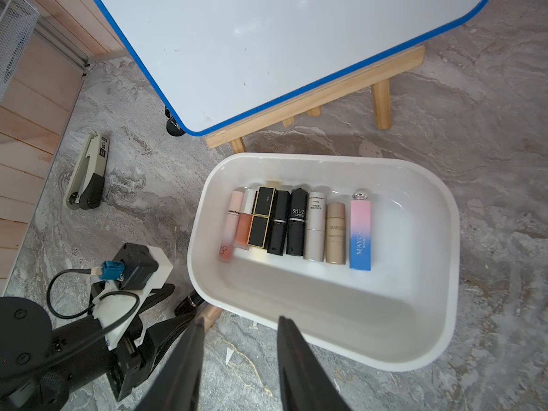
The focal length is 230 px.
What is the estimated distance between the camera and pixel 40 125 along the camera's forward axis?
517mm

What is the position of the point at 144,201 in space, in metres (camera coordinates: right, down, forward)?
(-0.237, -0.007, 0.389)

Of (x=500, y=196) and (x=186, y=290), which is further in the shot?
(x=186, y=290)

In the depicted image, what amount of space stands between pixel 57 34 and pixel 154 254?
2.236 feet

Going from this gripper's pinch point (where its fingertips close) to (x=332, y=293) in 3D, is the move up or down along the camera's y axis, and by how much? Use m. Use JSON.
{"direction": "down", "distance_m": 0.042}

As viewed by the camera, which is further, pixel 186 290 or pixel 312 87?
pixel 186 290

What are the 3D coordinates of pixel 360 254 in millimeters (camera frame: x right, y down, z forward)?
(87, 47, 253)

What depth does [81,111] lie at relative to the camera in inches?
20.61

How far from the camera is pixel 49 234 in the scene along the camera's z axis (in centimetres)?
44.3

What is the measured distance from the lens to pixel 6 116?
459 millimetres

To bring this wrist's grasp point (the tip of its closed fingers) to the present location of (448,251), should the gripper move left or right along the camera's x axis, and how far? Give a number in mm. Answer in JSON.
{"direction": "right", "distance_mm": 144}

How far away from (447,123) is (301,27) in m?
0.20

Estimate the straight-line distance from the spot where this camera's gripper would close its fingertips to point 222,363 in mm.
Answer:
244

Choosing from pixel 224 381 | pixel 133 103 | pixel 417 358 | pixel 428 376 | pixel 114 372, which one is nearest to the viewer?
pixel 417 358

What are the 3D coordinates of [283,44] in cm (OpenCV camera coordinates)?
(0.7, -14.2, 21.8)

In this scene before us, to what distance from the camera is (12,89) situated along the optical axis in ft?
1.51

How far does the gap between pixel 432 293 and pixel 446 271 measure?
33 mm

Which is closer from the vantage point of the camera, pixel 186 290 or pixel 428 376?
pixel 428 376

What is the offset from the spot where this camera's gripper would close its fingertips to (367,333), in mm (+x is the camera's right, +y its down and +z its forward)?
(95, 64, 141)

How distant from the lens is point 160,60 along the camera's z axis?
21.6cm

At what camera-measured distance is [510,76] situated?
0.926 feet

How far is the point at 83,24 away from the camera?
1.592ft

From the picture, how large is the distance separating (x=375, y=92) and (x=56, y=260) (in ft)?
2.04

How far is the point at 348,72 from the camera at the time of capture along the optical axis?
0.24m

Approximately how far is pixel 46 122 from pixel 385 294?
2.687 feet

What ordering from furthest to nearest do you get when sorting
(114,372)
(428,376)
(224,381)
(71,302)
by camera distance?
(71,302), (224,381), (428,376), (114,372)

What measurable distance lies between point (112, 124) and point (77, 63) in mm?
284
